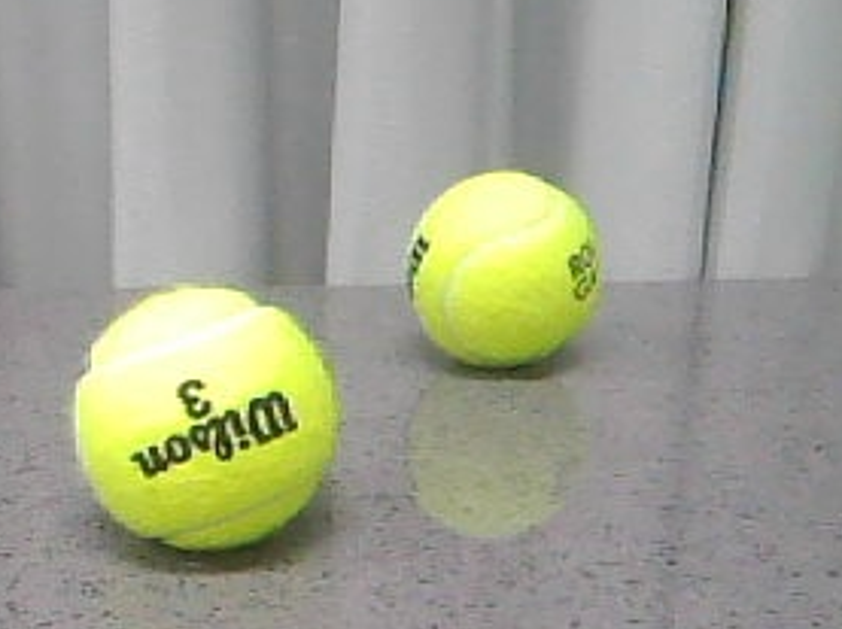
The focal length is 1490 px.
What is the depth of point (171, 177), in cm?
65.4
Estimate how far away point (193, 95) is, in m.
0.640
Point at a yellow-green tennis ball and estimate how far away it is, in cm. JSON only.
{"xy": [205, 417], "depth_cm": 37.7}
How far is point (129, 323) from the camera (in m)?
0.402
